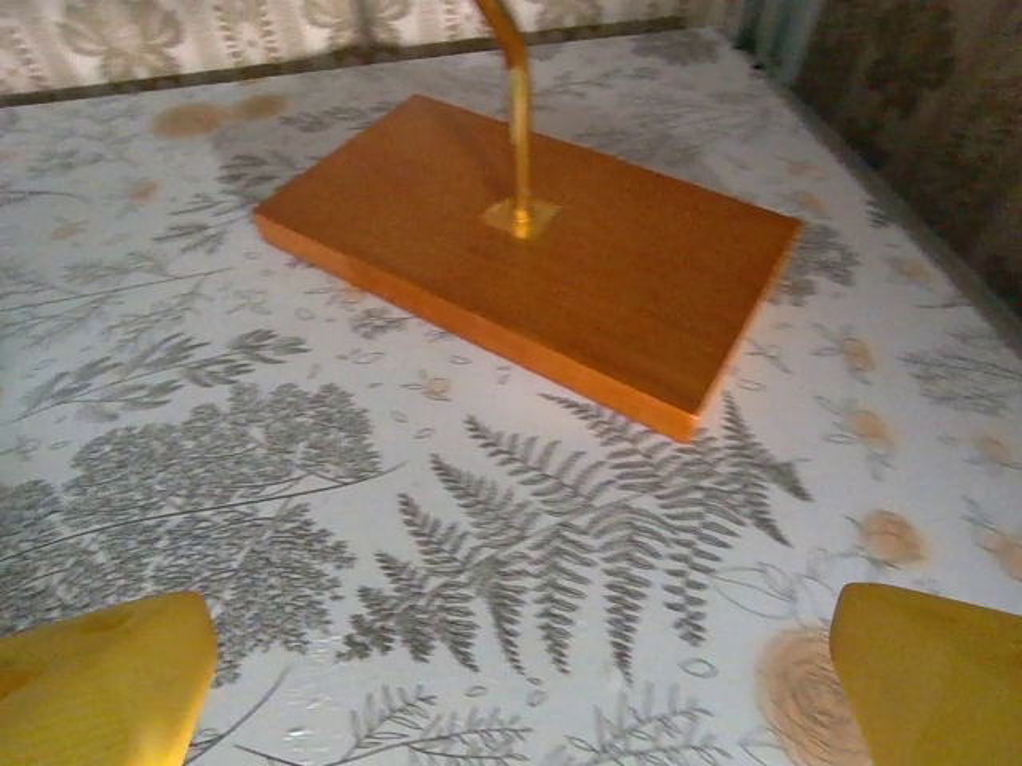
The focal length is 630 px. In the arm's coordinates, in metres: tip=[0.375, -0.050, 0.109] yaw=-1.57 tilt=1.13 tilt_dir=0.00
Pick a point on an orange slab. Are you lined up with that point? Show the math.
Orange slab: pixel (527, 264)
Spot straight below the gripper: (527, 738)
Gap right in the image ≈ 0.005 m
Gap up in the image ≈ 0.166 m
Image right, in the arm's axes = (cos(yaw), sin(yaw)) = (cos(-1.57), sin(-1.57)) = (0.001, -1.000)
Image up, in the arm's axes = (-sin(yaw), cos(yaw)) = (1.000, 0.001)
Move = gap right · image right + gap up · image up = 0.005 · (0.001, -1.000) + 0.166 · (1.000, 0.001) = (0.166, -0.005) m
Goal = tip + move = (0.375, -0.050) + (0.166, -0.005) = (0.541, -0.055) m
Length of the move = √(0.166² + (-0.005)²) = 0.166 m
Lined up (within 0.02 m)? 0.166 ≥ 0.02, so no
